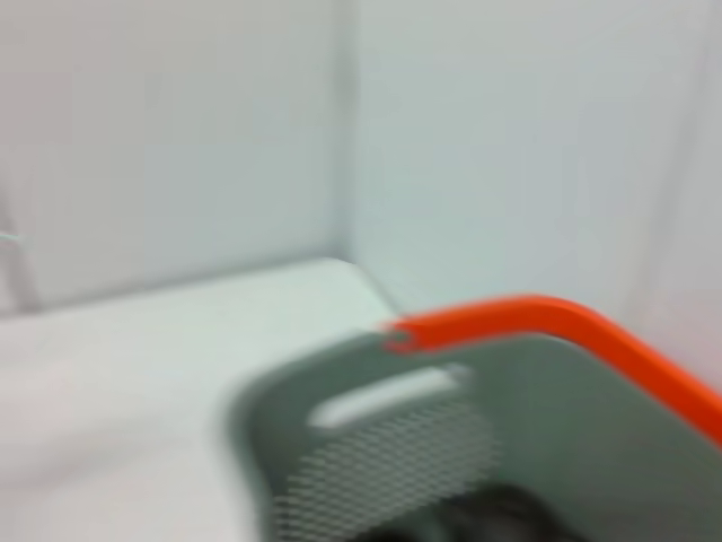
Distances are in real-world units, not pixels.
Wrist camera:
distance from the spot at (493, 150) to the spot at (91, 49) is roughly 34.4 centimetres
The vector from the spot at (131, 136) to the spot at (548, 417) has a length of 43.9 centimetres.
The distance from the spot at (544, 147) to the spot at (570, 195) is 3.9 centimetres.
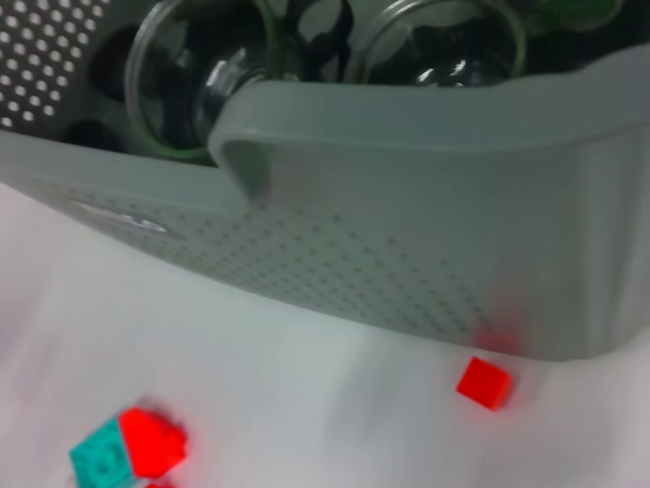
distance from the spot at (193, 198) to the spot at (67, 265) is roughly 26.1 centimetres
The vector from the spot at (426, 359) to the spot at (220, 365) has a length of 10.2 centimetres.
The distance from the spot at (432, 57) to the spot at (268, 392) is 17.2 centimetres.
